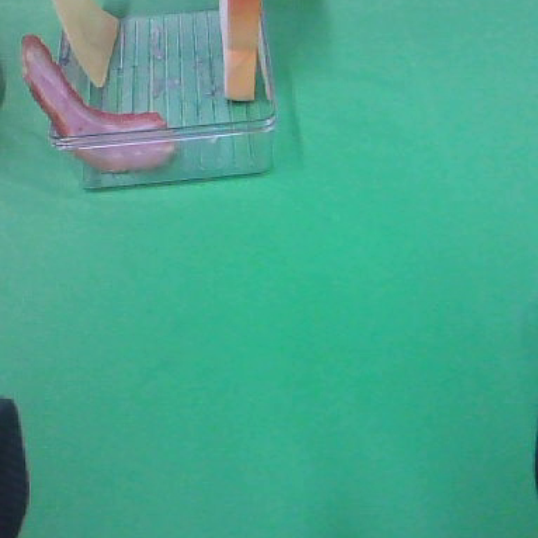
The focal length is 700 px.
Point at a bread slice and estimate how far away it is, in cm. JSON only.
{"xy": [239, 25], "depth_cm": 43.2}
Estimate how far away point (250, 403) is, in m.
0.35
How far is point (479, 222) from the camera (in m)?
0.41
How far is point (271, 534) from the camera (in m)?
0.32
